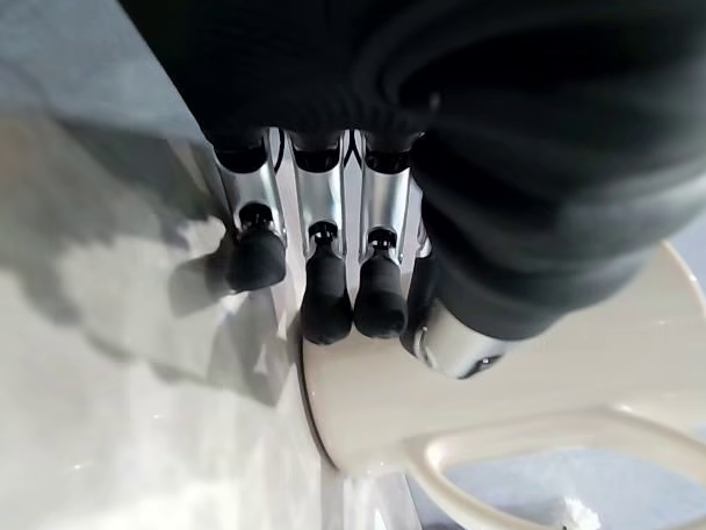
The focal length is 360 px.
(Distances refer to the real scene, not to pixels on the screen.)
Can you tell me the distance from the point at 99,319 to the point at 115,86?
5.6 cm

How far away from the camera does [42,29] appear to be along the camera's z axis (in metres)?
0.08

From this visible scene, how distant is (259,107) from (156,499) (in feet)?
0.25

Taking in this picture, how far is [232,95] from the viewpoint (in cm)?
7.4

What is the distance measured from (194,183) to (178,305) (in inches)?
1.62

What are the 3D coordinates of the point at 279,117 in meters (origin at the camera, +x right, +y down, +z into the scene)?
(-0.015, -0.030, 0.078)

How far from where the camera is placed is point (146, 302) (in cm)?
7.5

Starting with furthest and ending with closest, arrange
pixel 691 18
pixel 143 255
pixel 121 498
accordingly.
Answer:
pixel 143 255 → pixel 121 498 → pixel 691 18

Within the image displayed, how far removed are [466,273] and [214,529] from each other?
7.4 centimetres

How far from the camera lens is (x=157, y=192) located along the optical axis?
8.9cm

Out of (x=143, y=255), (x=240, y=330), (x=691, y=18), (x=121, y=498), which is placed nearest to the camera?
(x=691, y=18)

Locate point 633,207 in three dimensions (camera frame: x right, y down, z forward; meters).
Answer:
(0.039, -0.008, 0.050)

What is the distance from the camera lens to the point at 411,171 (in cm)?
7.3

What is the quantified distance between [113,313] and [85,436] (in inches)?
0.83

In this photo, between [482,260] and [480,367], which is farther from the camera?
[480,367]

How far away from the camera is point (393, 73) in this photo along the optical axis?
5.8 centimetres

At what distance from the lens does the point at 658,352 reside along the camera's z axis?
11.4cm

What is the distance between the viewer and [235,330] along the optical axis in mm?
101

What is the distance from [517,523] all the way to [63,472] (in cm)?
12.2

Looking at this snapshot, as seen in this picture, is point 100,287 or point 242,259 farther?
point 242,259

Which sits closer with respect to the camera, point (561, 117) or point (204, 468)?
point (561, 117)

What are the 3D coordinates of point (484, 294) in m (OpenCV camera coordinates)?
(0.026, 0.006, 0.070)

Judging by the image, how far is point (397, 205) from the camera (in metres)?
0.14
